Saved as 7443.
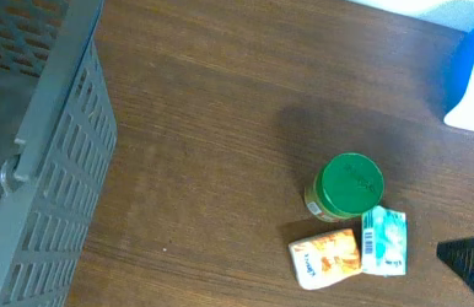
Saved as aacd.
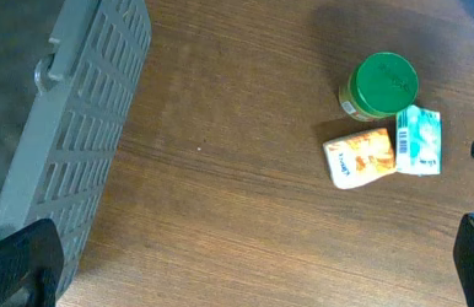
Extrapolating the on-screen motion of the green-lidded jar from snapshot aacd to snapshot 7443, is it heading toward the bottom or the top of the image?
the bottom
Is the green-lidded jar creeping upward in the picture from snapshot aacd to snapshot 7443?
no
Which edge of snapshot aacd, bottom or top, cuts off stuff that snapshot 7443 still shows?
top
